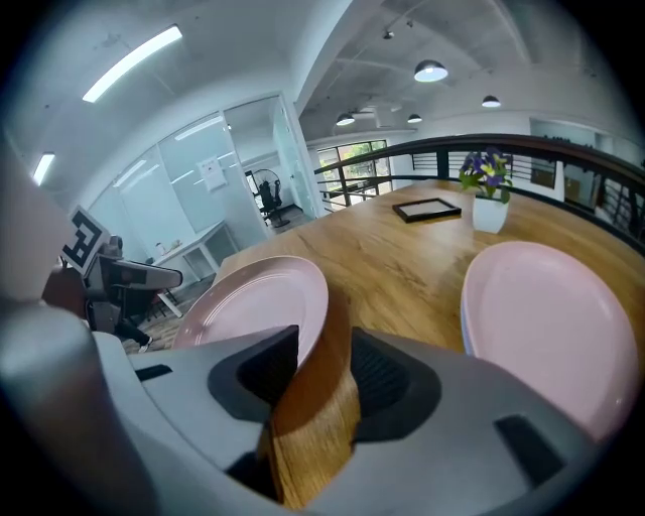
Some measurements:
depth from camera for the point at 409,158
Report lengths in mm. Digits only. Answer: 5463
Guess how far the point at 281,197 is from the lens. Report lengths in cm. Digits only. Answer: 447.7
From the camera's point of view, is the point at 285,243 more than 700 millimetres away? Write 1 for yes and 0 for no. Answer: 0
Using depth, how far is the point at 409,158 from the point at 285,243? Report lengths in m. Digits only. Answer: 7.487
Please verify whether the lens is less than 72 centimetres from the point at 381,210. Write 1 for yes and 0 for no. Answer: 1
